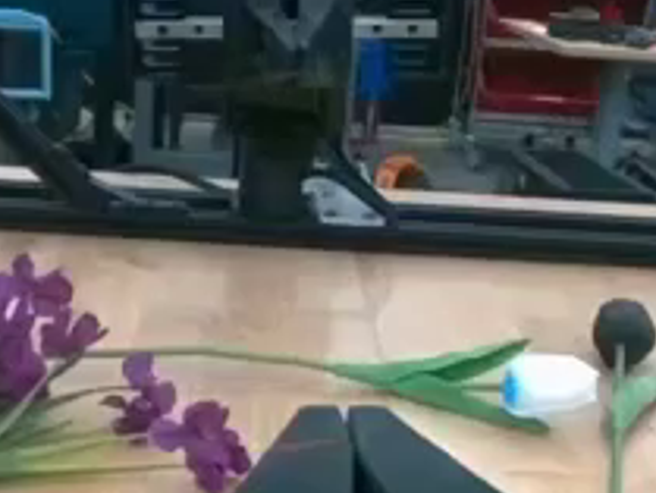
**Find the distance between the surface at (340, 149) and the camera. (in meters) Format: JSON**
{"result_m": 0.782}

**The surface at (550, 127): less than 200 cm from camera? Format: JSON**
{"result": false}

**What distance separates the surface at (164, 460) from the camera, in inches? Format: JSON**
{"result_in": 18.0}

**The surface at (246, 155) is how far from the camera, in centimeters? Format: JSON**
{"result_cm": 75.3}

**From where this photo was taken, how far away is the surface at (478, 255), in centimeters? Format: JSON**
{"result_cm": 77.1}

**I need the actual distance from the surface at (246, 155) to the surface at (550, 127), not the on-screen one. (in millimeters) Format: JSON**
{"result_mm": 3905}

